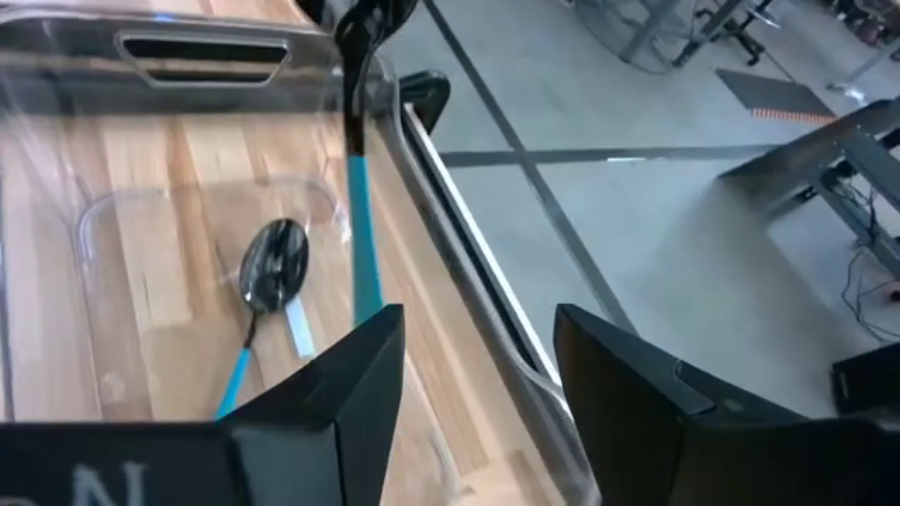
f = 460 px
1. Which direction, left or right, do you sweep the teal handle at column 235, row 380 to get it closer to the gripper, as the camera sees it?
right
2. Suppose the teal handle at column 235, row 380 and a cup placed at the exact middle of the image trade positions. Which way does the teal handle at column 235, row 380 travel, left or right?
right
